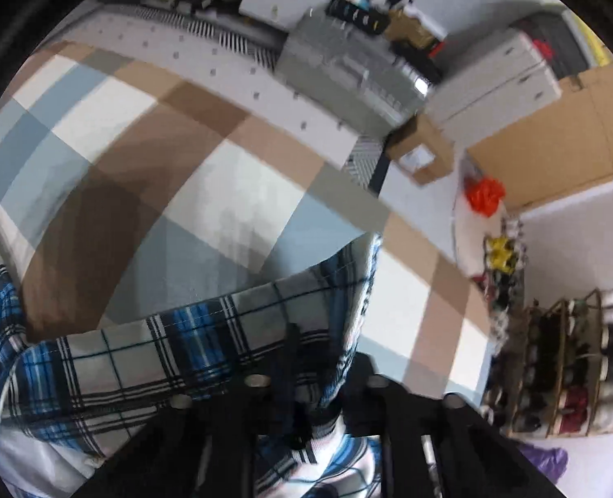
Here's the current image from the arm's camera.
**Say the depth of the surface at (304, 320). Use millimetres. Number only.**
110

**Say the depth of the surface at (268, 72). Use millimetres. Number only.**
709

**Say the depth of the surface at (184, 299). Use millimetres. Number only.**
104

